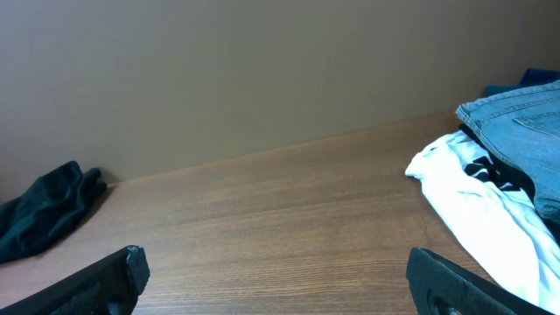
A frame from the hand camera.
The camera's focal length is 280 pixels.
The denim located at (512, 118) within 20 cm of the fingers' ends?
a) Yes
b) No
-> b)
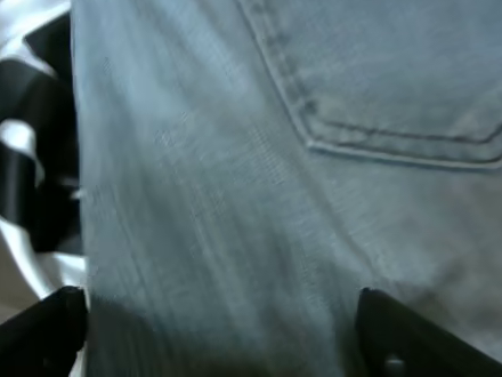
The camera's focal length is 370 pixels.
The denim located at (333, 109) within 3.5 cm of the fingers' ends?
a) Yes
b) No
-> b)
